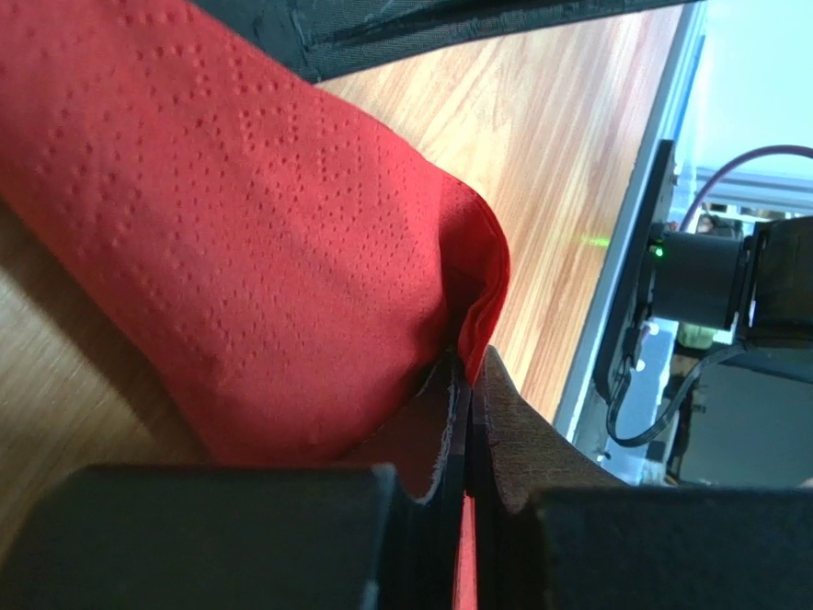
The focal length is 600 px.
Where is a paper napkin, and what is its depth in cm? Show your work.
Location: (223, 251)
Edges: (99, 306), (262, 54)
Span in the image = √((262 − 99)² + (306 − 54)²) = 300 px
Real span ≈ 3.3 cm
Depth = focal length × real span / span in the image = 600 × 3.3 / 300 = 6.6 cm
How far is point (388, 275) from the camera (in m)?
0.090
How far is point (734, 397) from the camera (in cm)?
425.4
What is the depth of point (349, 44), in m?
0.063
